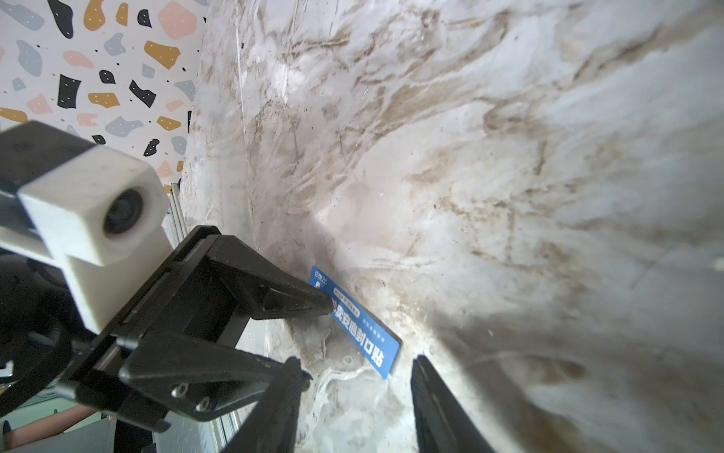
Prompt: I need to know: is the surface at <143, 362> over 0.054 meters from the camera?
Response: Yes

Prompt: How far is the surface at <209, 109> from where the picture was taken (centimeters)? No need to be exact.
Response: 40 centimeters

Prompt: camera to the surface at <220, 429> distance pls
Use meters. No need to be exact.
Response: 0.30 meters

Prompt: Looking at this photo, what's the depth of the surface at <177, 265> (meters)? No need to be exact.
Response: 0.15 meters

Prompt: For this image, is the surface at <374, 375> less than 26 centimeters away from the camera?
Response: Yes

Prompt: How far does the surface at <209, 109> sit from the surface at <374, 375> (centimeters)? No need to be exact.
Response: 43 centimeters

